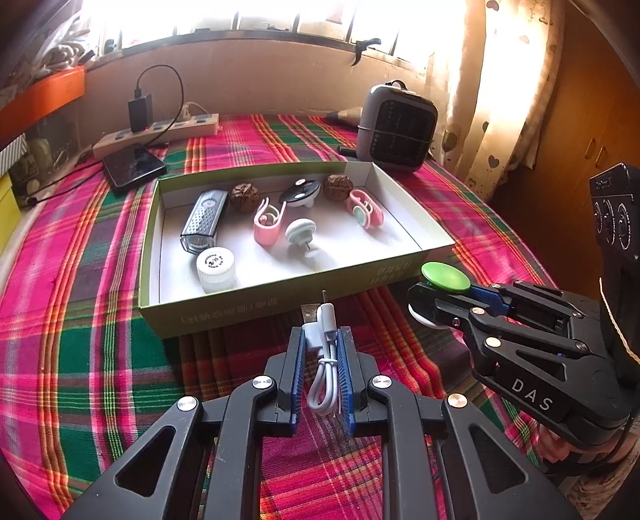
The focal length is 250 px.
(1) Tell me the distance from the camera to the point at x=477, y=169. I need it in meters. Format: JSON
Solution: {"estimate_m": 0.755}
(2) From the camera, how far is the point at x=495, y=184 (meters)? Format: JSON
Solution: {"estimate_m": 0.754}
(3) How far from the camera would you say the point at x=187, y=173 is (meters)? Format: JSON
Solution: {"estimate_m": 0.262}
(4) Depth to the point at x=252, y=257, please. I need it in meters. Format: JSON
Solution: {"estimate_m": 0.190}
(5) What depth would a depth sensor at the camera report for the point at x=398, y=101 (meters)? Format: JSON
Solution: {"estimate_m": 0.270}
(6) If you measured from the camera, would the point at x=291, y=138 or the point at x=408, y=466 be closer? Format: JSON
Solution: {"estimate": "point at x=408, y=466"}
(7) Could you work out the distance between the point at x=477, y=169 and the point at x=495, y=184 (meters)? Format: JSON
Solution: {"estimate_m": 0.100}
